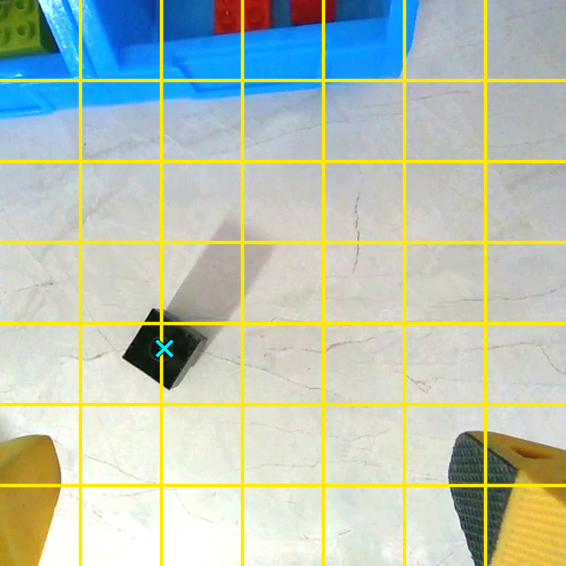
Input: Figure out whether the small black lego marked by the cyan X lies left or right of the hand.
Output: Left.
